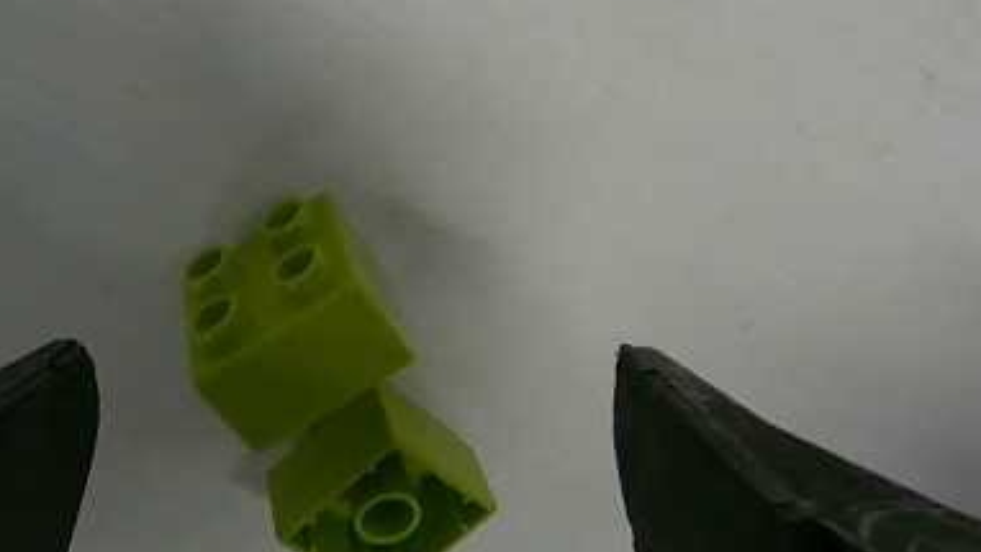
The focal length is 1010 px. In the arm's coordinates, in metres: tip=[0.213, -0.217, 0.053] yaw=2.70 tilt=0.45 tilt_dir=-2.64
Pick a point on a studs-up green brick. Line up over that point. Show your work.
Studs-up green brick: at (299, 317)
Where the gripper would land: (332, 323)
Offset right in the image ≈ -0.005 m
Offset up in the image ≈ 0.002 m
Image right, in the arm's axes = (cos(yaw), sin(yaw)) = (cos(2.70), sin(2.70)) = (-0.904, 0.427)
Image up, in the arm's axes = (-sin(yaw), cos(yaw)) = (-0.427, -0.904)
Move = offset right × image right + offset up × image up = -0.005 × (-0.904, 0.427) + 0.002 × (-0.427, -0.904) = (0.004, -0.004) m
Goal = tip + move = (0.213, -0.217) + (0.004, -0.004) = (0.217, -0.221) m
Distance to move = √(0.004² + (-0.004)²) = 0.006 m
Lined up already (within 0.02 m)? 0.006 < 0.02, so yes
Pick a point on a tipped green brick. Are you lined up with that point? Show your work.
Tipped green brick: at (381, 496)
Where the gripper would land: (332, 323)
Offset right in the image ≈ 0.010 m
Offset up in the image ≈ -0.049 m
Image right, in the arm's axes = (cos(yaw), sin(yaw)) = (cos(2.70), sin(2.70)) = (-0.904, 0.427)
Image up, in the arm's axes = (-sin(yaw), cos(yaw)) = (-0.427, -0.904)
Move = offset right × image right + offset up × image up = 0.010 × (-0.904, 0.427) + (-0.049) × (-0.427, -0.904) = (0.012, 0.049) m
Goal = tip + move = (0.213, -0.217) + (0.012, 0.049) = (0.225, -0.168) m
Distance to move = √(0.012² + 0.049²) = 0.050 m
Lined up (within 0.02 m)? 0.050 ≥ 0.02, so no
